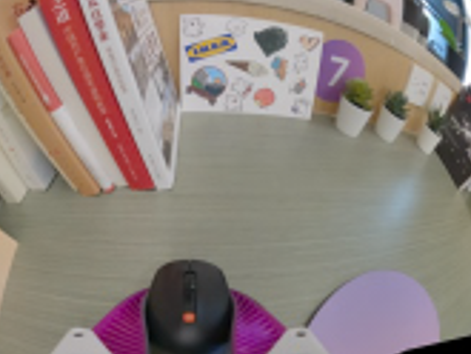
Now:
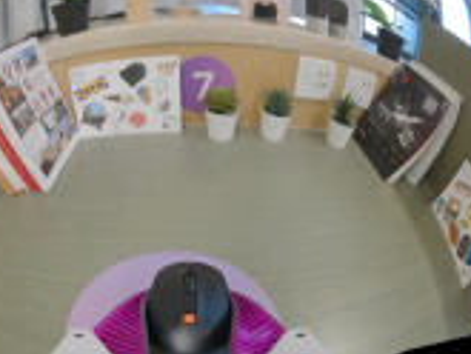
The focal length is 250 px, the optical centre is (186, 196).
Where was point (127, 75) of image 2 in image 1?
[262, 40]
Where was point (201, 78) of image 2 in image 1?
[337, 63]
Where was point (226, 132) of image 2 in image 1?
[356, 128]
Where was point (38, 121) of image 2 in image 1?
[151, 77]
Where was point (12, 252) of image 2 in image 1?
hidden
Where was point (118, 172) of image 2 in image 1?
[267, 166]
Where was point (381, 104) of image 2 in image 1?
[452, 117]
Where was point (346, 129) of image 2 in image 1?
[435, 138]
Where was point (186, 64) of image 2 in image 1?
[328, 44]
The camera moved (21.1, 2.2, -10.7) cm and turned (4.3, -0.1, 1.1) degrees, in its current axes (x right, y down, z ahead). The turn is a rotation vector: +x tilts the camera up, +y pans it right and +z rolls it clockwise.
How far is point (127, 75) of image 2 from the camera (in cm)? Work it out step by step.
Same point in image 1: (262, 40)
Lens distortion: too large to triangulate
Depth by eye ≈ 40.9 cm
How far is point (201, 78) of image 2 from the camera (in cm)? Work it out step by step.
Same point in image 1: (337, 63)
Lens distortion: too large to triangulate
Depth by eye ≈ 42.2 cm
